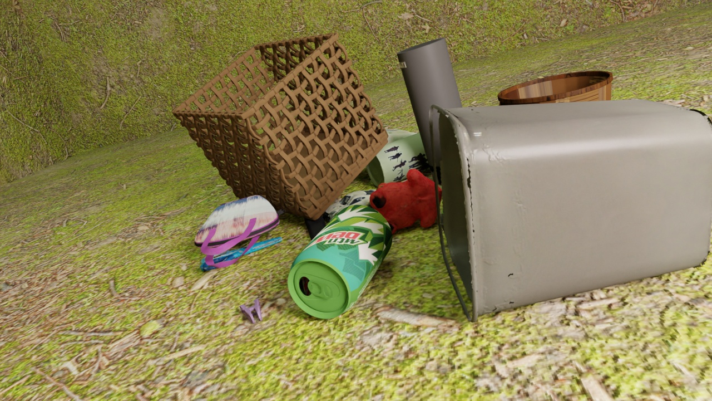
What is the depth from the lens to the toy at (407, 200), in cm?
76.4
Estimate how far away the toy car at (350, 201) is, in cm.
86.9
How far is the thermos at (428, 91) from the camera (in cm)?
88.2
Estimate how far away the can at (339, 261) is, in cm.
60.6
